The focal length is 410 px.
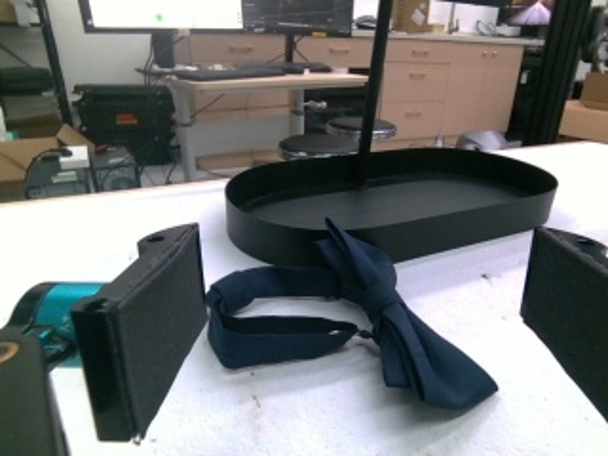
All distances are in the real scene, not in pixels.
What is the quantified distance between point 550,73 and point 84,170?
63.00 inches

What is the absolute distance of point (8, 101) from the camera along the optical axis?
249.5 cm

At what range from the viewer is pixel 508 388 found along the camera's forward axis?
0.576 feet

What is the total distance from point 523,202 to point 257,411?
0.829ft

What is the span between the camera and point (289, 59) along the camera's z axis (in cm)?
201.5

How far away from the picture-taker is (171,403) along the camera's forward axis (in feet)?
0.553

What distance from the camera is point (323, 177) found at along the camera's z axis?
1.315ft

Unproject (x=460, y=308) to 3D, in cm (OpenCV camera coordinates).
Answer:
(8.9, 4.6, 23.0)

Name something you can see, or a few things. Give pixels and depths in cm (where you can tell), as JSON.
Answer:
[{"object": "navy bow tie", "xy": [348, 318]}, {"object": "black oval tray", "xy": [453, 223], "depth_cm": 28.2}]

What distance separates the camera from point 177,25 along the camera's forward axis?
156.4 centimetres

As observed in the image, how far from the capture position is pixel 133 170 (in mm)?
1581

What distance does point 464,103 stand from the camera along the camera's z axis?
3.234 m

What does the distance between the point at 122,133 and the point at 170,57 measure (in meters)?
1.133

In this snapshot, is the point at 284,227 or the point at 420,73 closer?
the point at 284,227

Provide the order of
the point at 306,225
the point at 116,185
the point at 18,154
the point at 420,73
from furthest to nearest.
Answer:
the point at 420,73, the point at 18,154, the point at 116,185, the point at 306,225

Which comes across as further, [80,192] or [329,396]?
[80,192]

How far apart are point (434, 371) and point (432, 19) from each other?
11.809 feet

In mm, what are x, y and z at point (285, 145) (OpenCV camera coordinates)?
(-65, -300, 1506)
